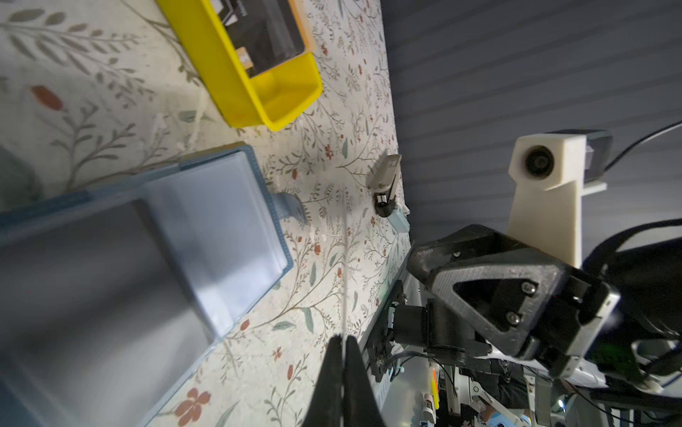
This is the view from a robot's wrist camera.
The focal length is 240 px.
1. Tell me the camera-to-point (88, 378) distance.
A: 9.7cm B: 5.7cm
A
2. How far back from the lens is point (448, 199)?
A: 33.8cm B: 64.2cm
B
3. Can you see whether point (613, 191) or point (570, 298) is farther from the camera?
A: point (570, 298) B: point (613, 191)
B
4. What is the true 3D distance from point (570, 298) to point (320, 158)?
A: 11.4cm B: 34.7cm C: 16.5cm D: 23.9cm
D
